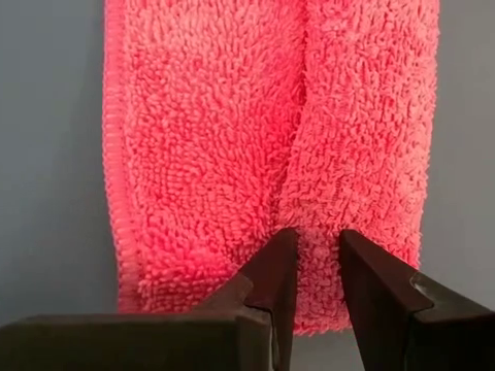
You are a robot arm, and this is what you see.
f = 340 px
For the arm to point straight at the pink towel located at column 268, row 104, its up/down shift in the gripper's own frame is 4 cm up.
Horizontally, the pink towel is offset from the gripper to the left.
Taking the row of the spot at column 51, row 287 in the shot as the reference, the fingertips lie above it.
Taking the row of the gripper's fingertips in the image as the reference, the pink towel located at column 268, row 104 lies above it.
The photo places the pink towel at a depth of 12 cm.
